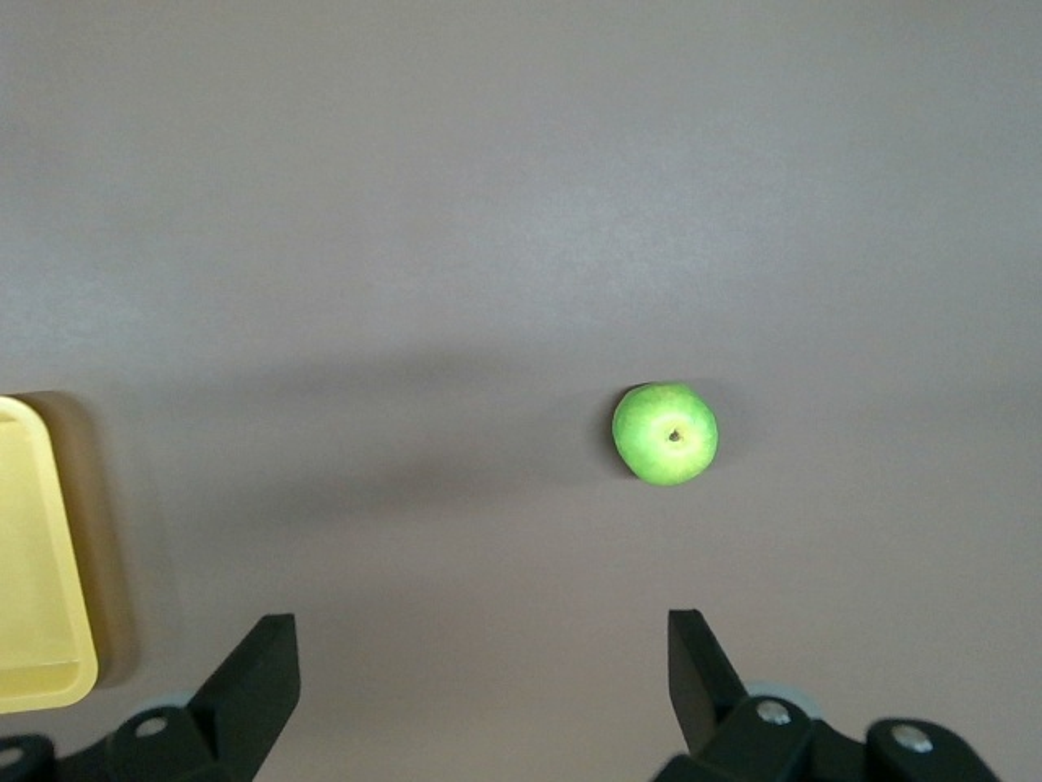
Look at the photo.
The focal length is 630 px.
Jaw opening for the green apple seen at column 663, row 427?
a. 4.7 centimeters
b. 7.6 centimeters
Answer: b. 7.6 centimeters
